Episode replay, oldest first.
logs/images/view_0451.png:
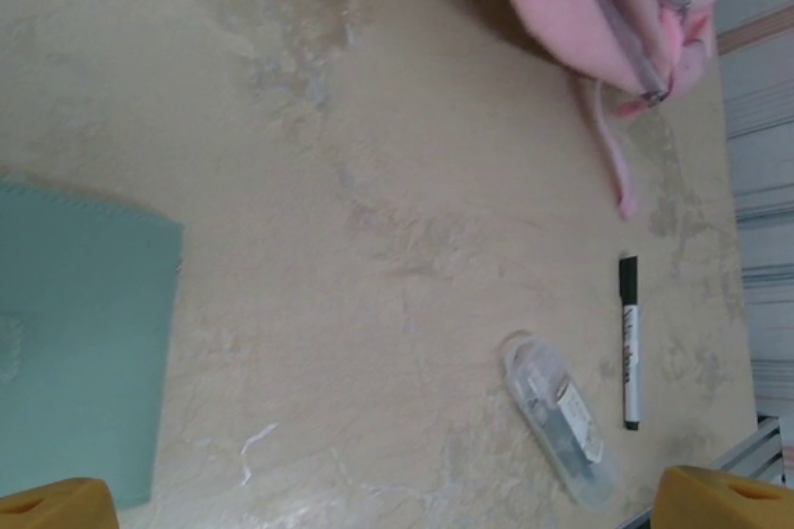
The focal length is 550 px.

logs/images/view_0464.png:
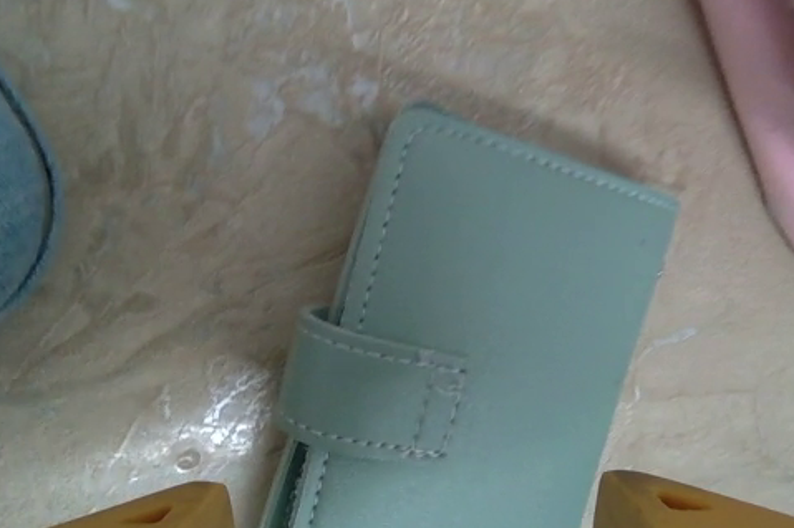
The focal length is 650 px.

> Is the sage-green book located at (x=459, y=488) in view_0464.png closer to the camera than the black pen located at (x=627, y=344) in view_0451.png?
yes
